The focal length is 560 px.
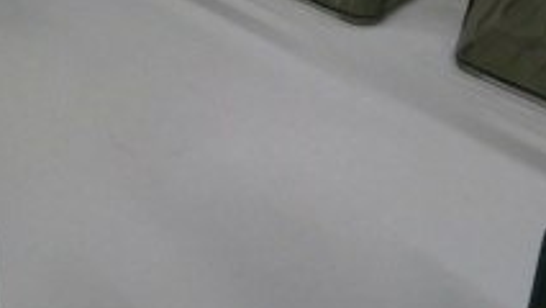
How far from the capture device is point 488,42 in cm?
20.5

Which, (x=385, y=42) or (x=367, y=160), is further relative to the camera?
(x=385, y=42)

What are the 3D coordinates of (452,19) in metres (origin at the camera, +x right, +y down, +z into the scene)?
(0.070, -0.053, 0.238)

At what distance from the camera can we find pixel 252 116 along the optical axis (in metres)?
0.20

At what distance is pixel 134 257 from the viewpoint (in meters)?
0.15

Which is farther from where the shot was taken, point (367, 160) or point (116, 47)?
point (116, 47)

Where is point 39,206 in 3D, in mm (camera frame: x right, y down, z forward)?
(-73, 16, 165)

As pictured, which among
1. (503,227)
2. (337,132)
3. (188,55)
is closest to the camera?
(503,227)

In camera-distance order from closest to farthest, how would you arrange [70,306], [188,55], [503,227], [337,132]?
[70,306] < [503,227] < [337,132] < [188,55]

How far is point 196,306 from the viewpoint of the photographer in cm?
14.2

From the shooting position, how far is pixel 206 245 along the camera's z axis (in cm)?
15.6

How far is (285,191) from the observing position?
17.1cm

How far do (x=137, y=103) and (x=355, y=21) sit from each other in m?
0.10

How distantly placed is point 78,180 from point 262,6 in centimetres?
11.8

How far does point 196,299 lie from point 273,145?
0.06 metres

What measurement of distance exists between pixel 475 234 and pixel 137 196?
0.323 feet

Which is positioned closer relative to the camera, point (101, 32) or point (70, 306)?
point (70, 306)

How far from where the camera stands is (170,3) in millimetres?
250

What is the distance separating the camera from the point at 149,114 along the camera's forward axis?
0.644 feet

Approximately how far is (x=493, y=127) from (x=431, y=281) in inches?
2.62

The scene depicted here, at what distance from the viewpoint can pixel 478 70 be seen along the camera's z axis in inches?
8.38

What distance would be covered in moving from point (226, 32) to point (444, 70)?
0.09 metres

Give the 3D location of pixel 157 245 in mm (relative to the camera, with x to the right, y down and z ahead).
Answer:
(-33, 26, 156)
